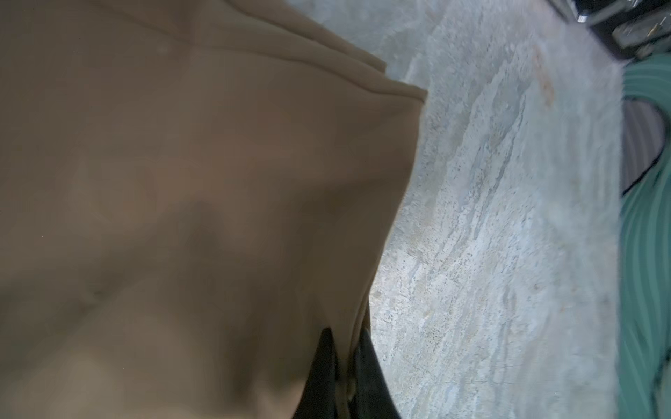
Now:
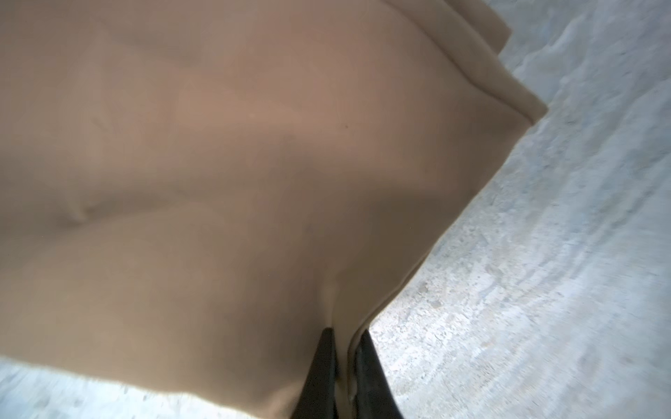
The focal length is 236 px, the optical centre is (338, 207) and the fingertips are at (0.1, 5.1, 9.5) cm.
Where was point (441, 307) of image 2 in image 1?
[382, 295]
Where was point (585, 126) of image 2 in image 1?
[446, 127]
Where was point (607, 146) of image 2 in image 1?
[466, 136]
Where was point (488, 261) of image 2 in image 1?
[407, 246]
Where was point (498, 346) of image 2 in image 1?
[437, 311]
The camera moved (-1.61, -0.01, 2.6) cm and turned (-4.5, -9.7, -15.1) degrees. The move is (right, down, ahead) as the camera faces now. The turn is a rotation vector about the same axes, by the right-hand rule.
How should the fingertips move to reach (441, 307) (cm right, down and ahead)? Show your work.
In image 1: (382, 295)
Lens distortion: small
With the camera's turn undone = (382, 295) rotated by (4.5, 9.7, 15.1) degrees = (400, 291)
Parallax in x = 400 - 441 = -41 px
Pixels from centre = 400 - 338 = 62 px
Depth = (focal length · move right - pixels from centre · move ahead) / parallax = (236 · (-1.61) - 62 · 2.6) / (-41) = (-379.96 - 161.2) / (-41) = -541.16 / (-41) = 13.2 cm
Right of the camera ≈ 5.8 cm
Down from the camera ≈ 5.2 cm
From the fingertips = (right, down, depth) - fingertips = (5.8, 5.2, 13.2) - (0.1, 5.1, 9.5) = (5.7, 0.1, 3.7) cm
Would closing now pinch that exact spot? no
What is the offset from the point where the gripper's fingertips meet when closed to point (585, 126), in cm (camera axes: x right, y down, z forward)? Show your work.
In image 1: (446, 127)
Lens distortion: small
With the camera's turn undone = (446, 127) rotated by (4.5, 9.7, 15.1) degrees = (526, 137)
Parallax in x = 526 - 585 = -59 px
Pixels from centre = 526 - 338 = 188 px
Depth = (focal length · move right - pixels from centre · move ahead) / parallax = (236 · (-1.61) - 188 · 2.6) / (-59) = (-379.96 - 488.8) / (-59) = -868.76 / (-59) = 14.7 cm
Right of the camera ≈ 15.5 cm
Down from the camera ≈ -4.7 cm
From the fingertips = (right, down, depth) - fingertips = (15.5, -4.7, 14.7) - (0.1, 5.1, 9.5) = (15.4, -9.8, 5.2) cm
Would closing now pinch that exact spot? no
